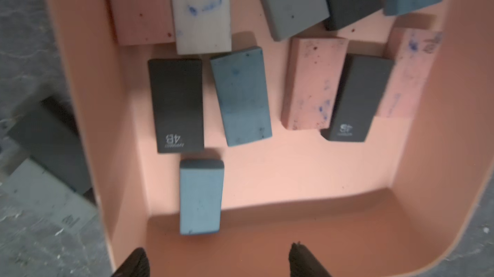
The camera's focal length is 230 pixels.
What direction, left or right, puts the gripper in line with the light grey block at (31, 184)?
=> left
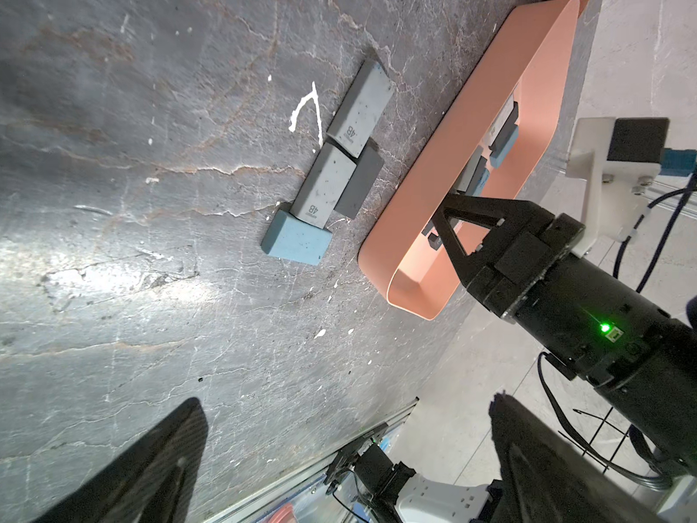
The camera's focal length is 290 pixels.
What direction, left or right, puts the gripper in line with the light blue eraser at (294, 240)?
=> left
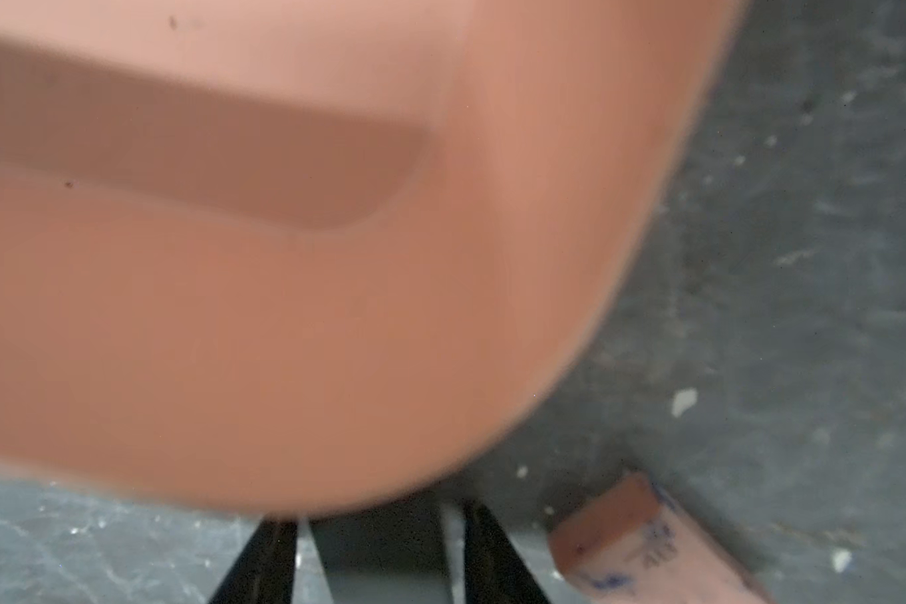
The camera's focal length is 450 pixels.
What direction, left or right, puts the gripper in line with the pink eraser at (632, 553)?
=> right
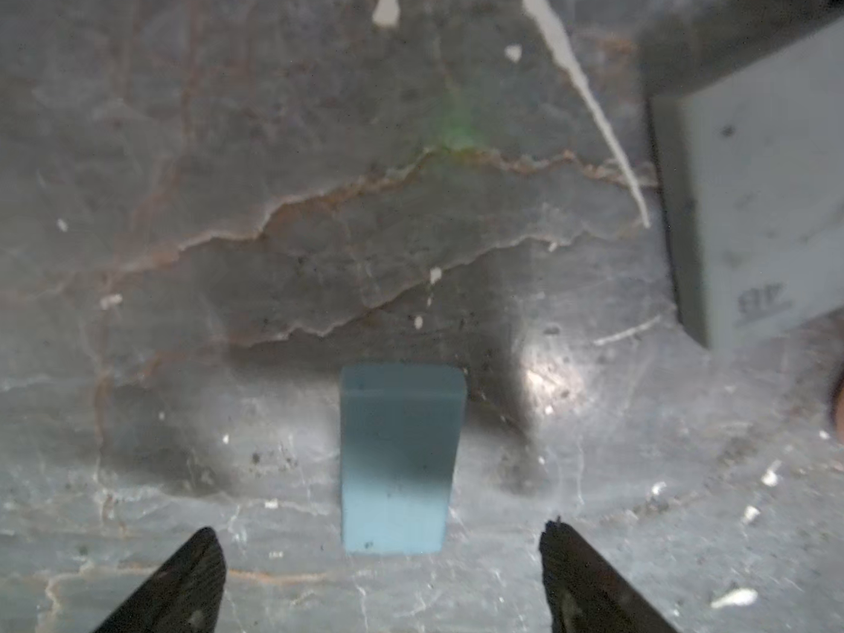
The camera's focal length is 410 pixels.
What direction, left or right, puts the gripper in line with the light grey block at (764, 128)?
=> right
